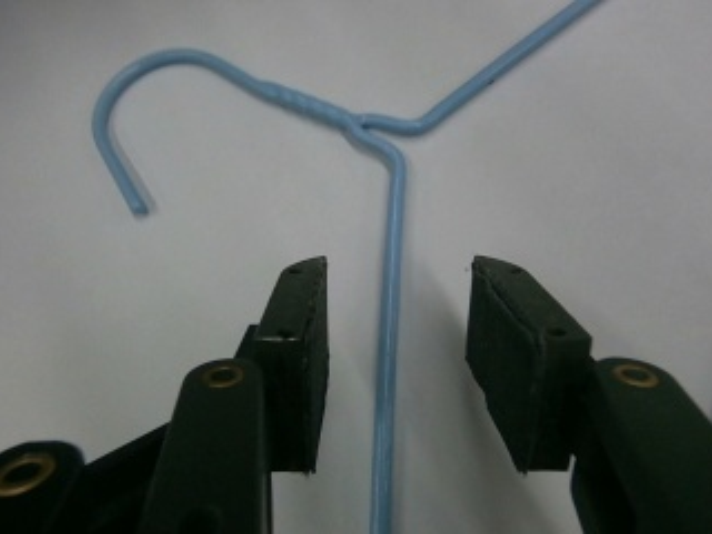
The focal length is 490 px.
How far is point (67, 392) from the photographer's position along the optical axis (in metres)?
0.13

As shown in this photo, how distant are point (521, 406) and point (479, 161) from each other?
89mm

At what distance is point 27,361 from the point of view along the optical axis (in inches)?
5.11

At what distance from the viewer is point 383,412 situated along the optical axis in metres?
0.12

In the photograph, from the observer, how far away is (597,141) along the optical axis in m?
0.14

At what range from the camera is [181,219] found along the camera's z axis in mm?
143

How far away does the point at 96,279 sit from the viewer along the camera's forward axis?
13.8cm

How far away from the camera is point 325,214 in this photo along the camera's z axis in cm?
14.0

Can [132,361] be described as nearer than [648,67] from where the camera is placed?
Yes

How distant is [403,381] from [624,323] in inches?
2.25

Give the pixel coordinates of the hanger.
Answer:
(386, 323)

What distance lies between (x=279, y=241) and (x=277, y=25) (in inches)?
3.35

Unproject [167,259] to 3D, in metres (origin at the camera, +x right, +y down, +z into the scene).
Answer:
(-0.054, -0.002, 0.138)

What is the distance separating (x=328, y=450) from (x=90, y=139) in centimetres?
12.5

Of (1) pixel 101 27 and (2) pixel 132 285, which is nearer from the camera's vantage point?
(2) pixel 132 285

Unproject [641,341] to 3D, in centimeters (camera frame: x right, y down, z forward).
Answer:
(7.1, 1.8, 11.8)

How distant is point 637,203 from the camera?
0.13 metres

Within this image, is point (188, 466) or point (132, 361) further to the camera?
point (132, 361)
